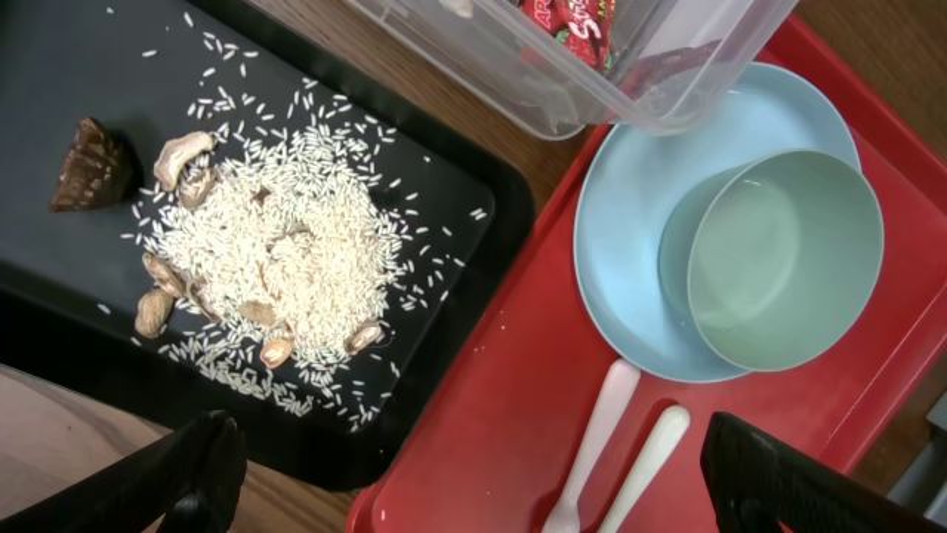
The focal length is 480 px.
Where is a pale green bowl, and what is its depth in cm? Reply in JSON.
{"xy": [774, 231], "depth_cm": 29.7}
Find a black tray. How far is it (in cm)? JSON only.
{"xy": [70, 268], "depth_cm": 23.6}
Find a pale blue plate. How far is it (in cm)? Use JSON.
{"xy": [774, 117], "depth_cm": 27.8}
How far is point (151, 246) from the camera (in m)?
0.240
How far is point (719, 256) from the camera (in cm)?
29.6
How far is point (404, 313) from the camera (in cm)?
27.1
